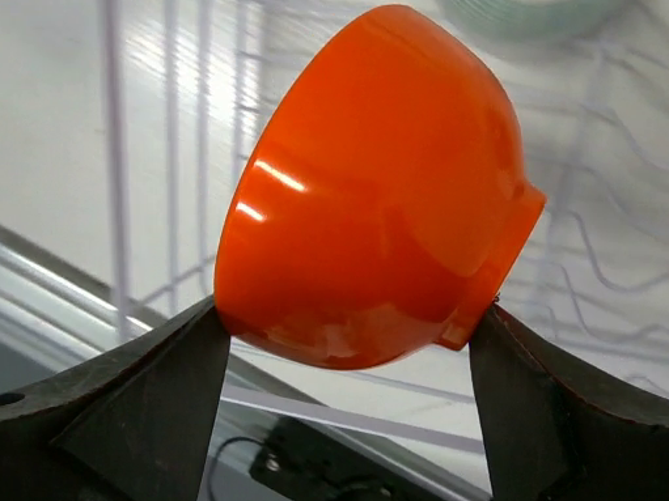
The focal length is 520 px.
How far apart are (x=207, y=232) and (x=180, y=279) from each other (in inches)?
1.73

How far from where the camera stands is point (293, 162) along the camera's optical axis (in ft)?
0.358

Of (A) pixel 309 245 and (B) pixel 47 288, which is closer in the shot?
(A) pixel 309 245

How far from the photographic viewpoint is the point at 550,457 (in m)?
0.081

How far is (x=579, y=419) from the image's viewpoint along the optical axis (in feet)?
0.230

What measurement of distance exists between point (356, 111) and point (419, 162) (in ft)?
0.057

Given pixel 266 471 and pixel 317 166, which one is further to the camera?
pixel 266 471

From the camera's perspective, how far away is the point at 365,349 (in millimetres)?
127

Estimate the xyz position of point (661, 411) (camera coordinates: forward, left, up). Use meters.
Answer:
(0.068, -0.045, -0.022)

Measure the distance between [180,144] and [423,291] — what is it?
26.6cm

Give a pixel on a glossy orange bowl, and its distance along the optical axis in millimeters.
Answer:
(369, 194), 109 millimeters

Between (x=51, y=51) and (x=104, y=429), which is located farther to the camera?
(x=51, y=51)

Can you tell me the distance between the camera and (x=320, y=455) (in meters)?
0.409

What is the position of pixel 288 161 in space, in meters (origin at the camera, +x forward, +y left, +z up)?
(0.109, 0.010, 0.019)

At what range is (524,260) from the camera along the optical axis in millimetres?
317

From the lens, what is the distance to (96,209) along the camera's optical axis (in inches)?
14.76

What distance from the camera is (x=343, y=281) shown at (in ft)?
0.373

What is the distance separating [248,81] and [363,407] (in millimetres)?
245
